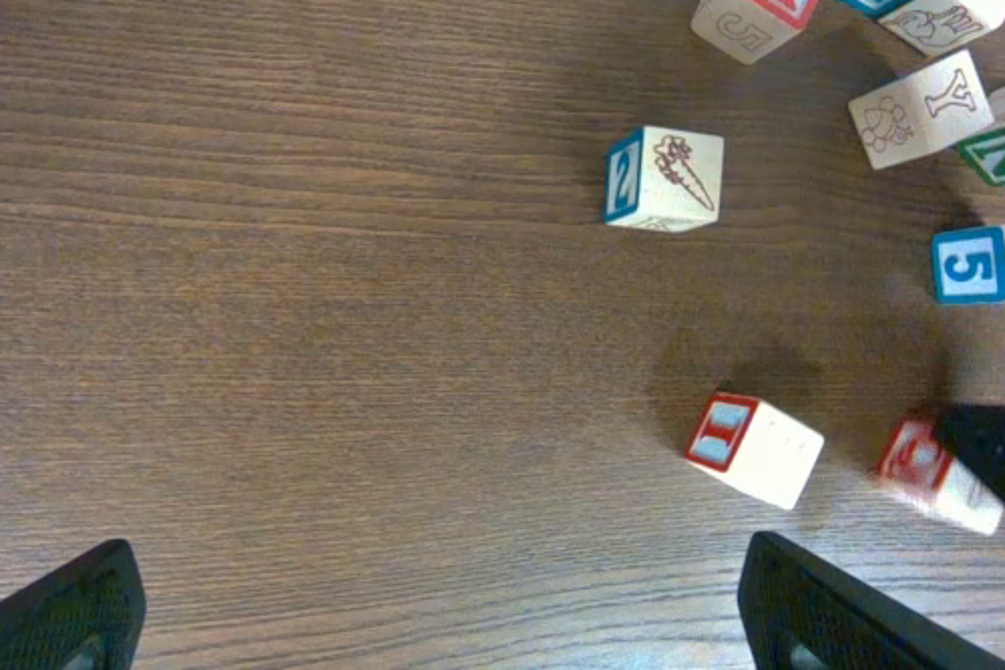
Input: gripper aperture needed for the red-faced cube @ (923, 477) in m? Leave out the unit.
Output: 0.024
Input: how far away is the red-faced cube @ (923, 477) from the pale block @ (923, 111)
In m, please. Leave out the unit.
Output: 0.140
Input: Tell me the distance from the camera to the red-faced cube @ (923, 477). In m, please. Leave out the unit.
Output: 0.253
